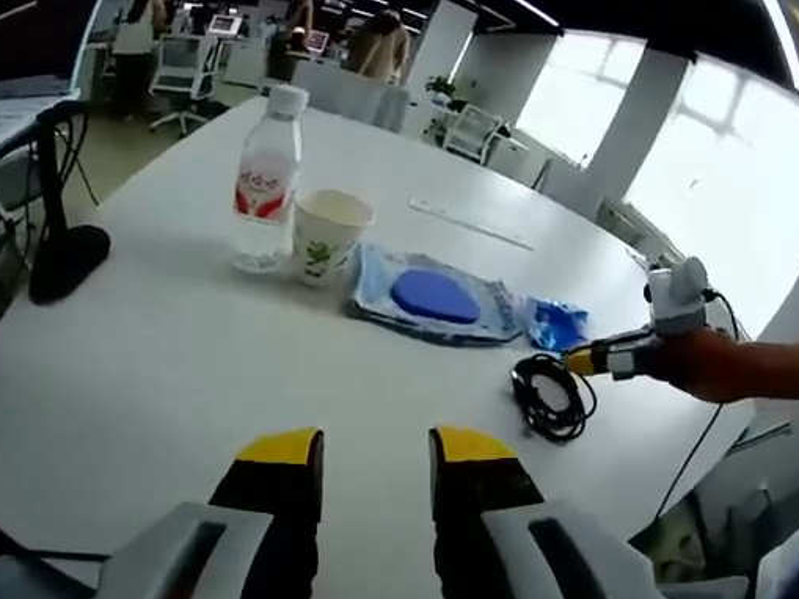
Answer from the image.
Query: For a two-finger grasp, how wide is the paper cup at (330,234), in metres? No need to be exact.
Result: It's about 0.06 m across.
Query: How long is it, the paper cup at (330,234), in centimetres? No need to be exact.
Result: around 10 cm
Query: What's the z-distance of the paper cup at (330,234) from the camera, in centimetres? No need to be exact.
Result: Somewhere near 28 cm.
